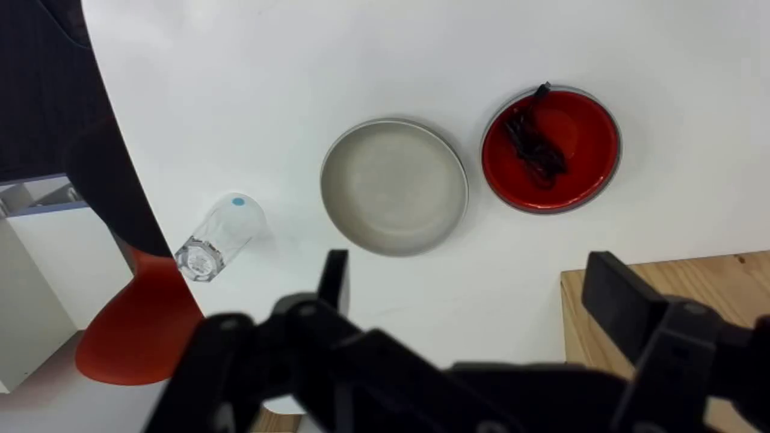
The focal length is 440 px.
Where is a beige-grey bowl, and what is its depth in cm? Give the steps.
Pixel: (394, 186)
Edge pixels: (320, 187), (468, 187)
Span in the image = 468 - 320 = 148 px
Actual span: about 22.3 cm
Distance from the camera = focal length * actual span / span in the image = 440 * 22.3 / 148 = 66.3 cm
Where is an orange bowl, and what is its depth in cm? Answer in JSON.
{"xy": [592, 175], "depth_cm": 58.4}
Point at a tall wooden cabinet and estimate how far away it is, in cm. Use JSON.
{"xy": [704, 277], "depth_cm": 64.4}
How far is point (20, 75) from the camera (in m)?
1.773
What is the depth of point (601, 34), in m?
0.559
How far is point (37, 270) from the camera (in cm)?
152.1
